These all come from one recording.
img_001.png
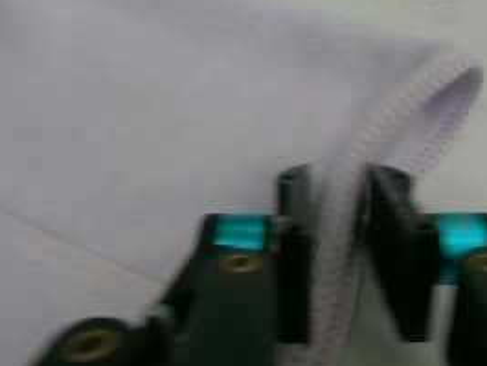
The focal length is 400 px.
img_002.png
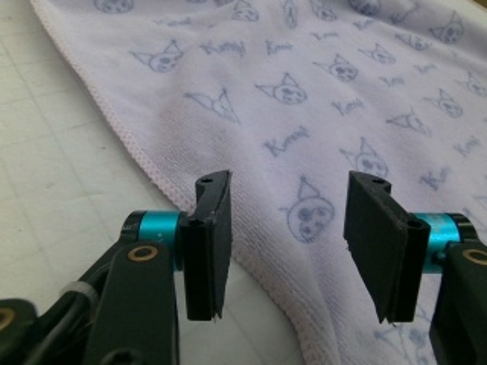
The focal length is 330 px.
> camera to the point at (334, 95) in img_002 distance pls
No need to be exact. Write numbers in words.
Nineteen centimetres.
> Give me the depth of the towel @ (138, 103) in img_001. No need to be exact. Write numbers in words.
Fifteen centimetres.
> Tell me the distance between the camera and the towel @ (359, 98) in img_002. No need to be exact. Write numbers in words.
Twenty centimetres.
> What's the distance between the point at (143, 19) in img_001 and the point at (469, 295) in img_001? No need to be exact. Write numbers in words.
Seventeen centimetres.
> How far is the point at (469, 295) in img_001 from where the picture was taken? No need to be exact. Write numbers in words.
Six centimetres.
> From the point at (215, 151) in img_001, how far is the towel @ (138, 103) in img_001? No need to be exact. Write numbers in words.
Four centimetres.
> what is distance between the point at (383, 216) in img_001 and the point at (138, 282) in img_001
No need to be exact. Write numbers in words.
Seven centimetres.
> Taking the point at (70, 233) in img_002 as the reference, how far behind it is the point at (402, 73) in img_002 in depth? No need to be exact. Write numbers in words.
Twelve centimetres.
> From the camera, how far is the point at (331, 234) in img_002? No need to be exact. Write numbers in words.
Twelve centimetres.
